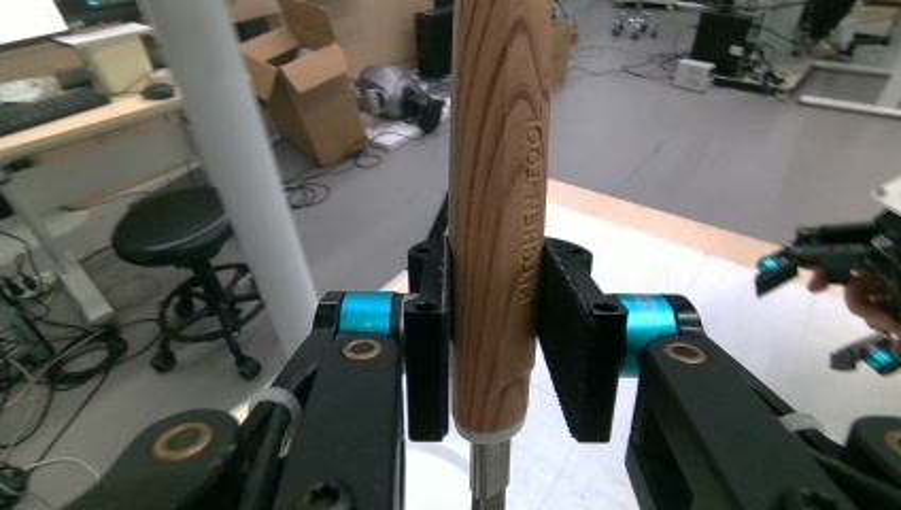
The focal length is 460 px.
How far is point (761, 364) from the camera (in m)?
0.500
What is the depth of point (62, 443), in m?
1.178
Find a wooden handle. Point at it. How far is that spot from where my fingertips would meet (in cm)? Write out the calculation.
Where the fingertips would meet: at (490, 285), depth ≈ 11.4 cm
Wooden handle: at (496, 213), depth ≈ 9.1 cm
Ahead = object depth - fingertip depth = 9.1 - 11.4 = -2.3 cm
Right of the fingertips ≈ -0.1 cm
Down from the fingertips ≈ -1.6 cm
Straight-line distance = sqrt(ahead^2 + right^2 + down^2) = sqrt((-2.3)^2 + (-0.1)^2 + (-1.6)^2) = 2.8 cm
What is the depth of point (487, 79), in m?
0.085
